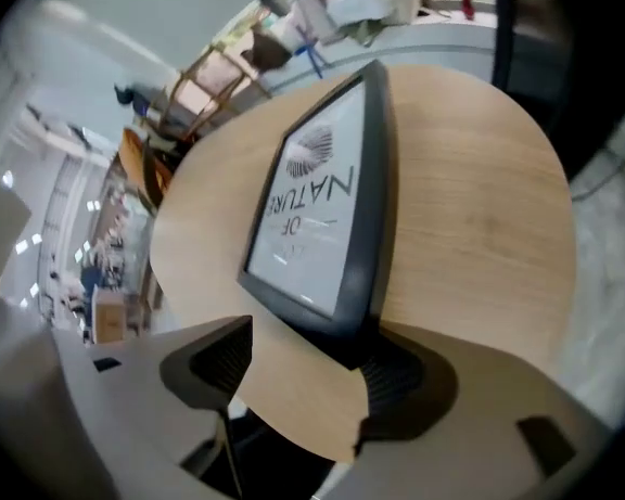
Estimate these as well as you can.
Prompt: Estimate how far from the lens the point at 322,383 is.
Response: ~11.4 cm

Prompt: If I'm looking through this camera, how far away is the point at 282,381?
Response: ~12.9 cm

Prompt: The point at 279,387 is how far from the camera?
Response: ~12.9 cm

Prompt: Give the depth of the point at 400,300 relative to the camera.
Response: ~10.6 cm

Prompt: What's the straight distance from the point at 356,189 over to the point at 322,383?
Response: ~14.9 cm

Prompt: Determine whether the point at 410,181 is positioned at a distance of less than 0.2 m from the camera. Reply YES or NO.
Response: YES

